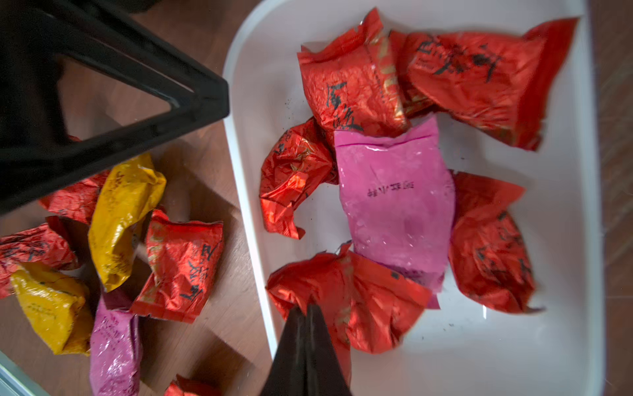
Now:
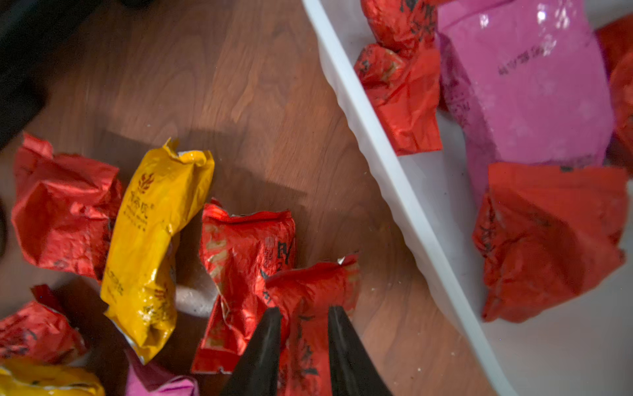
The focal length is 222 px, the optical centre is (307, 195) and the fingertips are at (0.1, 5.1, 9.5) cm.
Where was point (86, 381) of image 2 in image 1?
[72, 290]
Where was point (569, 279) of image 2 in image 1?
[370, 342]
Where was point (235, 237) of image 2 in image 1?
[171, 236]
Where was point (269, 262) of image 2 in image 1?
[195, 257]
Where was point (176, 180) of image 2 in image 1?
[133, 191]
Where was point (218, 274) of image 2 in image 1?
[153, 259]
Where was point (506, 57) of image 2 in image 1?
[379, 183]
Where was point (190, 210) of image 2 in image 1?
[141, 212]
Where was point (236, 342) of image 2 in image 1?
[164, 301]
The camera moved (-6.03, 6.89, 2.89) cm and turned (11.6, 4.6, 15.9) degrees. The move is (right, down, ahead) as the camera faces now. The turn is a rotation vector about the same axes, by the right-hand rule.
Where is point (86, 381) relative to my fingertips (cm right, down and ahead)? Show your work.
Match in image 1: (72, 290)
Lens distortion: small
Without the rotation = (72, 290) rotated by (-11.6, -4.6, -15.9) degrees = (39, 448)
Disparity in y = 448 − 381 = 67 px
Pixels from centre = 448 − 195 = 253 px
Depth = (focal length × move down − pixels from centre × move ahead) ÷ disparity = (222 × 6.89 − 253 × 2.89) ÷ 67 = (1529.58 − 731.17) ÷ 67 = 798.41 ÷ 67 = 11.9 cm
Right of the camera ≈ -11.8 cm
Down from the camera ≈ 9.4 cm
Offset = (right, down, depth) − fingertips = (-11.8, 9.4, 11.9) − (0.1, 5.1, 9.5) = (-11.9, 4.3, 2.4) cm
Would closing now pinch that exact spot? no
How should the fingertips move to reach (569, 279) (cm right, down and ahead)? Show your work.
Match in image 1: (370, 342)
Lens distortion: small
Without the rotation = (370, 342) rotated by (-11.6, -4.6, -15.9) degrees = (409, 386)
Disparity in x = 409 − 569 = -160 px
Pixels from centre = 409 − 307 = 102 px
Depth = (focal length × move right − pixels from centre × move ahead) ÷ disparity = (222 × (-6.03) − 102 × 2.89) ÷ (-160) = (-1338.66 − 294.78) ÷ (-160) = -1633.44 ÷ (-160) = 10.2 cm
Right of the camera ≈ 12.1 cm
Down from the camera ≈ 3.6 cm
Offset = (right, down, depth) − fingertips = (12.1, 3.6, 10.2) − (0.1, 5.1, 9.5) = (12.0, -1.5, 0.7) cm
Would closing now pinch that exact spot? no
